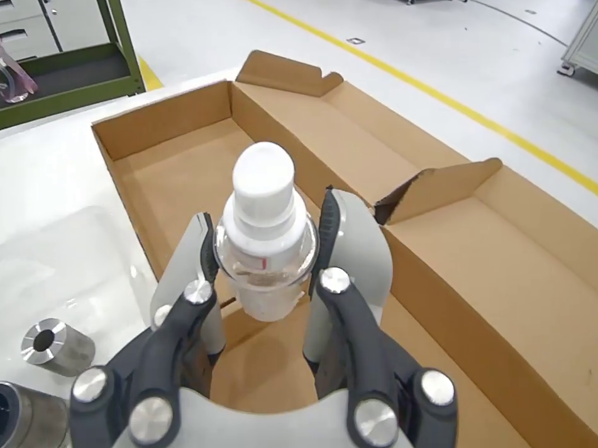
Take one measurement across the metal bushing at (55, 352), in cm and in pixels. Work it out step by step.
True size ≈ 3.6 cm
Endpoints: (46, 369), (70, 327)
Size in pixels = sqrt((70 - 46)^2 + (369 - 327)^2) = 48 px
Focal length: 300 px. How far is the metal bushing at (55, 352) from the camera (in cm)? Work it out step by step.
Distance from the camera = focal length * true size / size in pixels = 300 * 3.6 / 48 = 22.5 cm
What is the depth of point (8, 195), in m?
0.407
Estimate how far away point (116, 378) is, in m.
0.070
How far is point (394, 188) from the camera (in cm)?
35.8
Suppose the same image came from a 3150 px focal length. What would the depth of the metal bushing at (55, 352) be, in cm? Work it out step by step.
Distance from the camera = focal length * true size / size in pixels = 3150 * 3.6 / 48 = 236.2 cm
